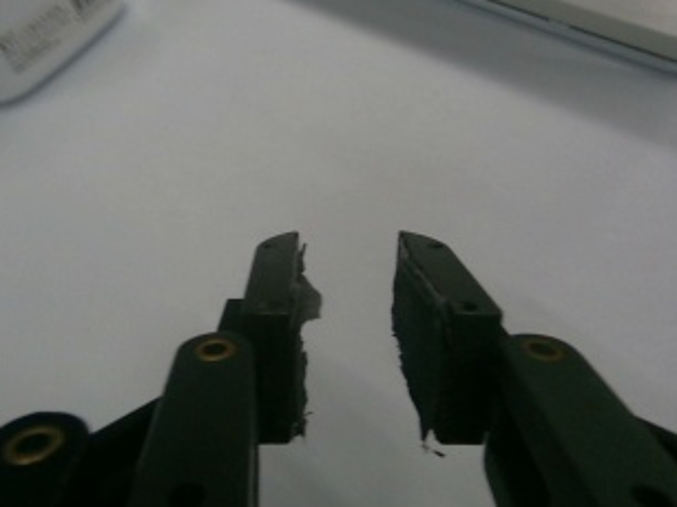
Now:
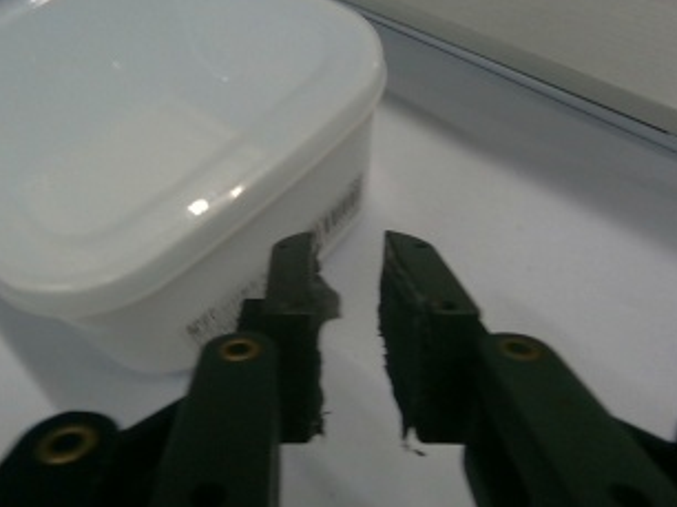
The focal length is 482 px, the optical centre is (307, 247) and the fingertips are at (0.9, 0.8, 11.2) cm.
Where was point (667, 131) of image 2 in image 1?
[548, 18]
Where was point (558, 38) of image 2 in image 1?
out of view
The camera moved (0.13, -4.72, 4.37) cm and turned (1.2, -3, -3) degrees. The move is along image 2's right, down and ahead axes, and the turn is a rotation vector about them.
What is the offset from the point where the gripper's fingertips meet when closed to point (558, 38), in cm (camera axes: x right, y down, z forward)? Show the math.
Match in image 1: out of view, so can't triangulate
Estimated depth ≈ 19.4 cm
Right of the camera = (x - centre x) · depth / focal length = (558 - 307) · 19.4 / 482 = 10.1 cm
Down from the camera = (y - centre y) · depth / focal length = (38 - 247) · 19.4 / 482 = -8.4 cm
Offset = (right, down, depth) - fingertips = (10.1, -8.4, 19.4) - (0.9, 0.8, 11.2) = (9.2, -9.2, 8.2) cm
Between the fingers? no
